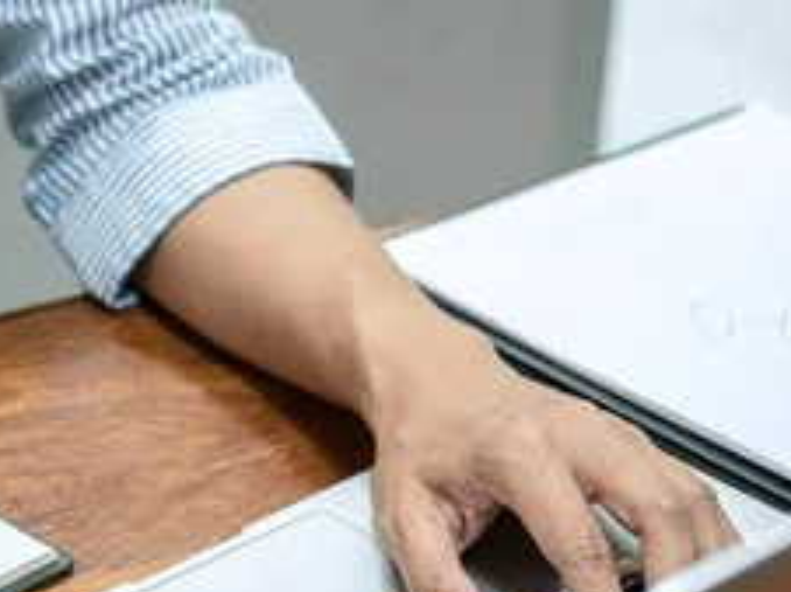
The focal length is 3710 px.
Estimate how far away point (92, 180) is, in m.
1.398
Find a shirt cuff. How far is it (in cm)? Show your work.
Position in the image: (187, 173)
Edges: (61, 246), (309, 99)
Size in the image = sqrt((309 - 61)^2 + (246 - 99)^2) = 288 px
True size: about 10.7 cm
Depth = focal length * true size / size in the image = 3710 * 10.7 / 288 = 137.8 cm
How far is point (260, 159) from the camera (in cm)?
136.0
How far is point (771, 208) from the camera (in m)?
1.342
